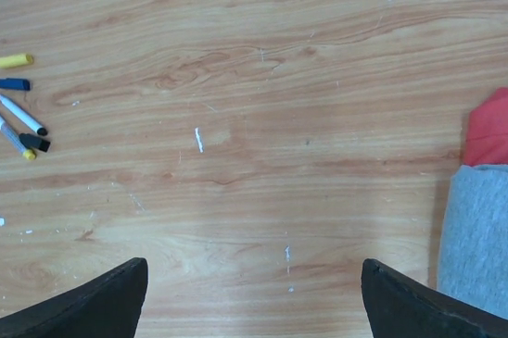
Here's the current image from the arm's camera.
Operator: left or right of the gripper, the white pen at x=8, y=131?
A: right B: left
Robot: B
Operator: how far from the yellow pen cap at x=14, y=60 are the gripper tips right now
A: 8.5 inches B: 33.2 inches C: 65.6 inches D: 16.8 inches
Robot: D
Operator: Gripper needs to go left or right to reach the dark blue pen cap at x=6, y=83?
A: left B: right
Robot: A
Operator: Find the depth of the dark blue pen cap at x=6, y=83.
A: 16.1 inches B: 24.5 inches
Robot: A
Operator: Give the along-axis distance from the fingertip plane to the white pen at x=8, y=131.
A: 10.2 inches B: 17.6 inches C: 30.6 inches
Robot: A
